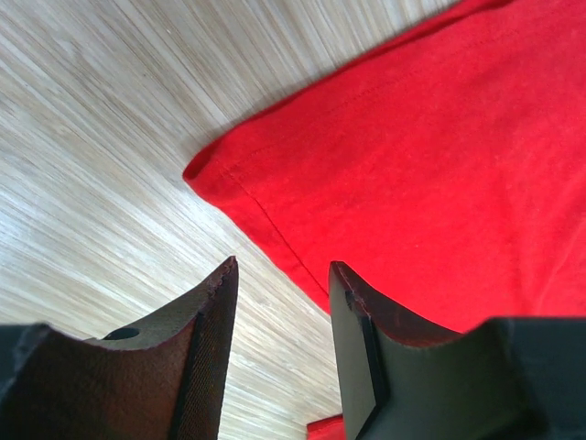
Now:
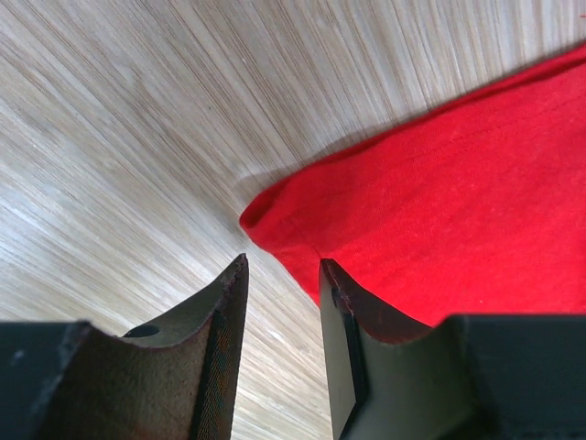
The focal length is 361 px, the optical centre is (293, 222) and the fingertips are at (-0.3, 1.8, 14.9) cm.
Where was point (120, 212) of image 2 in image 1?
[76, 176]
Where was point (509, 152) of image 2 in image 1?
[412, 103]
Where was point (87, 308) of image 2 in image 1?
[57, 272]
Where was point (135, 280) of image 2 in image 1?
[99, 241]
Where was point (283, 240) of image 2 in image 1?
[226, 194]
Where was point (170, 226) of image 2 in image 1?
[124, 187]
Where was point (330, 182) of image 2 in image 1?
[260, 138]
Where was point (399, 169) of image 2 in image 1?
[318, 122]
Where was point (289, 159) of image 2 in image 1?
[222, 119]
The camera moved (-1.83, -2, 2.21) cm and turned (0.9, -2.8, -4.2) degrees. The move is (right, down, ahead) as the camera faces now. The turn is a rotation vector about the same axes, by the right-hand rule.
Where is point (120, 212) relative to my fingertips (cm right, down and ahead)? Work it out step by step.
Same point in image 1: (76, 176)
Lens distortion: small
With the camera's turn undone = (76, 176) rotated by (-0.9, 2.8, 4.2) degrees = (103, 168)
Parallax in y = 168 - 212 = -44 px
Pixels from centre = 168 - 222 = -54 px
Depth = (focal length * move down - pixels from centre * move ahead) / parallax = (361 * (-2) - (-54) * 2.21) / (-44) = (-722 - (-119.34)) / (-44) = -602.66 / (-44) = 13.7 cm
Right of the camera = (x - centre x) * depth / focal length = (120 - 293) * 13.7 / 361 = -6.6 cm
Down from the camera = (y - centre y) * depth / focal length = (212 - 222) * 13.7 / 361 = -0.4 cm
From the fingertips = (right, down, depth) - fingertips = (-6.6, -0.4, 13.7) - (-0.3, 1.8, 14.9) = (-6.3, -2.2, -1.2) cm
Between the fingers? no
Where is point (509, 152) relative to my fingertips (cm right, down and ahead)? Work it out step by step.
Same point in image 1: (412, 103)
Lens distortion: small
With the camera's turn undone = (412, 103) rotated by (-0.9, 2.8, 4.2) degrees = (440, 117)
Parallax in x = 440 - 509 = -69 px
Pixels from centre = 440 - 293 = 147 px
Depth = (focal length * move right - pixels from centre * move ahead) / parallax = (361 * (-1.83) - 147 * 2.21) / (-69) = (-660.63 - 324.87) / (-69) = -985.5 / (-69) = 14.3 cm
Right of the camera = (x - centre x) * depth / focal length = (509 - 293) * 14.3 / 361 = 8.6 cm
Down from the camera = (y - centre y) * depth / focal length = (152 - 222) * 14.3 / 361 = -2.8 cm
From the fingertips = (right, down, depth) - fingertips = (8.6, -2.8, 14.3) - (-0.3, 1.8, 14.9) = (8.9, -4.6, -0.6) cm
Between the fingers? no
